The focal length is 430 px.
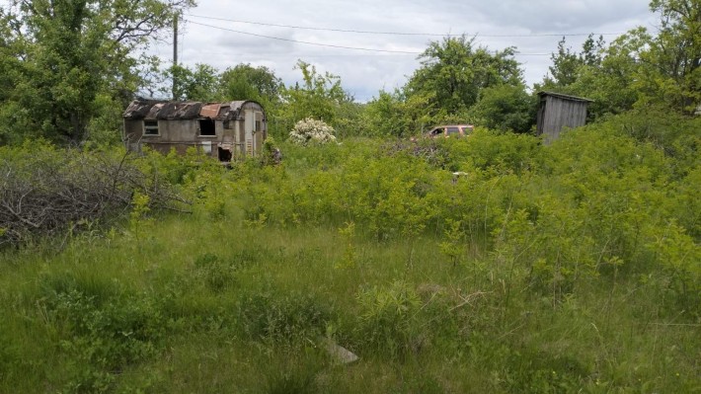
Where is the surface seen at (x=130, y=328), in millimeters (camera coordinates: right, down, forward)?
(-1762, 1053, 3475)

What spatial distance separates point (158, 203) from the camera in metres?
7.45

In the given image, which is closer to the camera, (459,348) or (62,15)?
(459,348)

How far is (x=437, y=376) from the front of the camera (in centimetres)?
303

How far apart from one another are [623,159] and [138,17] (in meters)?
23.1

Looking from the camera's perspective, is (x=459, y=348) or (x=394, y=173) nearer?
(x=459, y=348)

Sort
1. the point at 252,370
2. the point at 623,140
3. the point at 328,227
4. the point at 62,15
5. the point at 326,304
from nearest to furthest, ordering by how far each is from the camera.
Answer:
1. the point at 252,370
2. the point at 326,304
3. the point at 328,227
4. the point at 623,140
5. the point at 62,15

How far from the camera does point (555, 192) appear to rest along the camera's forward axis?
7336mm

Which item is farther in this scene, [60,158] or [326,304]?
[60,158]

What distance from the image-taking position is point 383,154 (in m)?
10.1

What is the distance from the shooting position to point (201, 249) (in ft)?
17.9

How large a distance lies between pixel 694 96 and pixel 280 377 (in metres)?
15.3

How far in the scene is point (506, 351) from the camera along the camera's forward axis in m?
3.26

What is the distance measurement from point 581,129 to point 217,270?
35.5ft

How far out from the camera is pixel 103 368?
10.1 feet

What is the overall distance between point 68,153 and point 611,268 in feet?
29.3

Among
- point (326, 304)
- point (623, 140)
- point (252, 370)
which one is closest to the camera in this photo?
point (252, 370)

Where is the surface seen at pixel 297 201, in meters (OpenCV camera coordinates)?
(-0.85, 0.08, 6.95)

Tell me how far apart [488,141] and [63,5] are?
12232mm

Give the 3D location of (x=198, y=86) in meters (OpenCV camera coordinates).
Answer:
(-8.38, -6.11, 23.95)

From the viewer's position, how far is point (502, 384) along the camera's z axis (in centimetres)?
302

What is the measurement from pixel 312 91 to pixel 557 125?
12.4 meters

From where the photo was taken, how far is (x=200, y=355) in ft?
10.6
